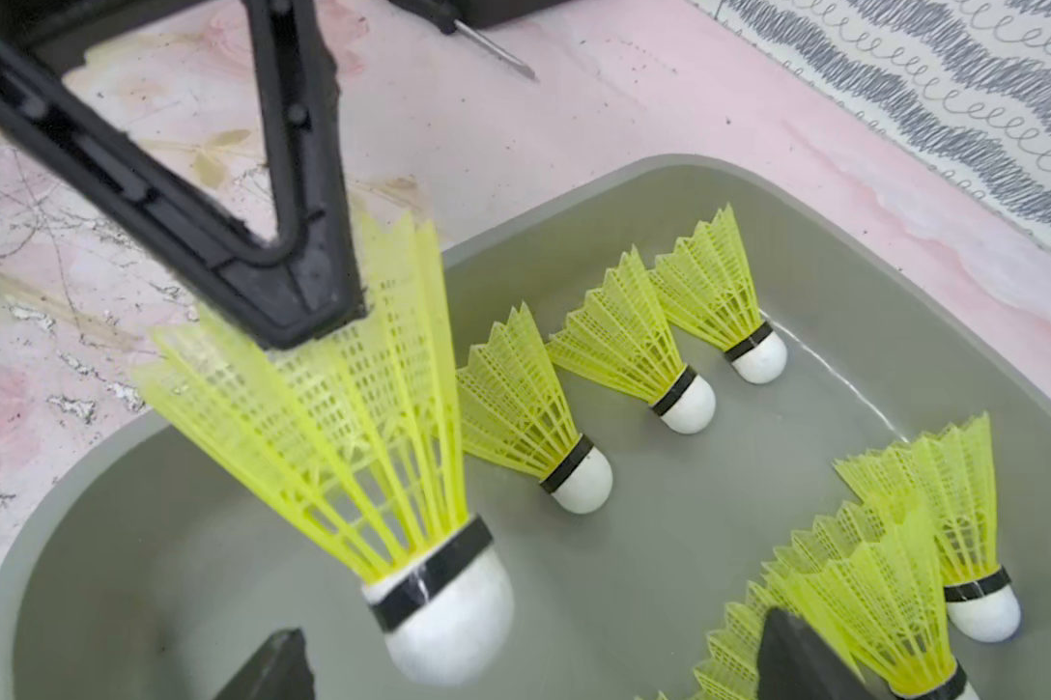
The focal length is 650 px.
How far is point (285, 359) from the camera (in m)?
0.111
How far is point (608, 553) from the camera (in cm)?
26.4
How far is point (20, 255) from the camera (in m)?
0.303
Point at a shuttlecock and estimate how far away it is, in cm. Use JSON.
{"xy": [330, 421], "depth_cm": 11.2}
